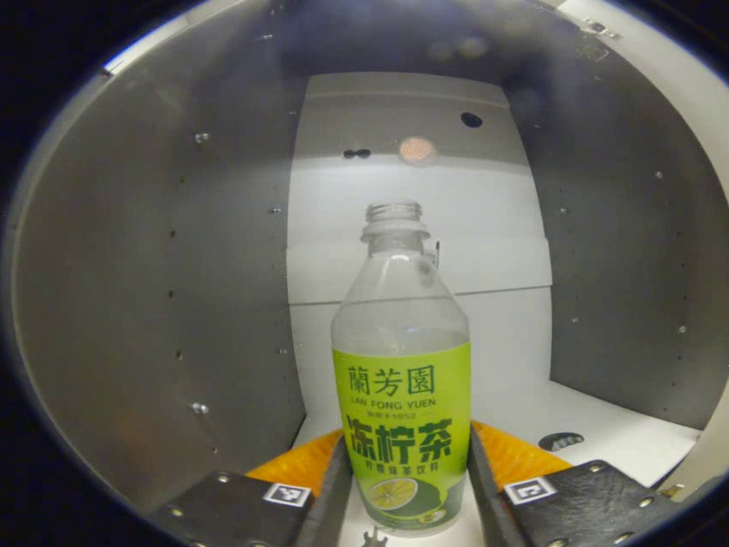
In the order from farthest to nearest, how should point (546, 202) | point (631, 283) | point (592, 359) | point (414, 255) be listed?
point (546, 202), point (592, 359), point (631, 283), point (414, 255)

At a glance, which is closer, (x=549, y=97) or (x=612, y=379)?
(x=612, y=379)

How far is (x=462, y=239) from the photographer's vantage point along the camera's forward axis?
0.344m

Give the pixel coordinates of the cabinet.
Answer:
[602, 441]

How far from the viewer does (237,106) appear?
16.6cm

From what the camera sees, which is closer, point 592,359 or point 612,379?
point 612,379

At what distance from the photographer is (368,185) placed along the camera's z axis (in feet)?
1.156

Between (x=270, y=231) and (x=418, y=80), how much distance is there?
0.409m

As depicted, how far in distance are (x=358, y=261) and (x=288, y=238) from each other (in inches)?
3.92

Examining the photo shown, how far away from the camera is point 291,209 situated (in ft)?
1.150

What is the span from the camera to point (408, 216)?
12.1 cm

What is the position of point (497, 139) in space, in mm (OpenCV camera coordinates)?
(212, -256, 363)

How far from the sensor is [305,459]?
0.098m

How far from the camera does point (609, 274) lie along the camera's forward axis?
0.219m

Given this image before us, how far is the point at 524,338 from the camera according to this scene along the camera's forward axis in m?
0.332

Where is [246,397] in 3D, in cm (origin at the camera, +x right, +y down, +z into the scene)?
(-9.5, 10.6, 17.8)

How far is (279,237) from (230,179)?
0.445ft

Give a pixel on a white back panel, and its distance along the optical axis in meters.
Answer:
(478, 210), 0.348 meters

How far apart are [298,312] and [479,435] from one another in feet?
0.895
